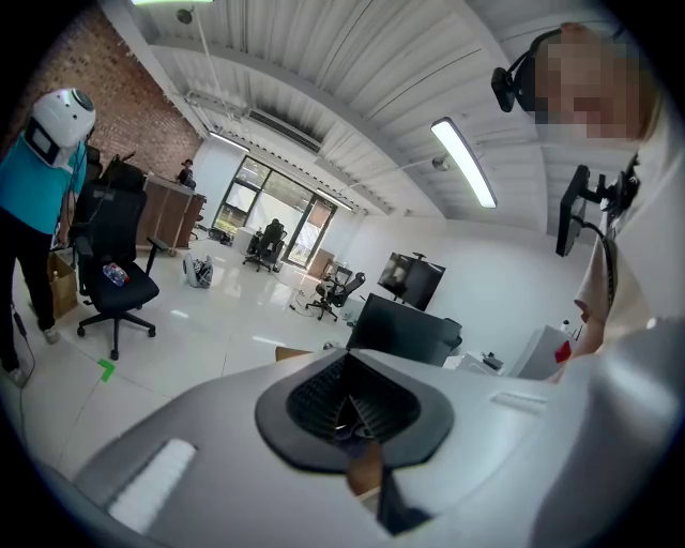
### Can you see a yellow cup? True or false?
False.

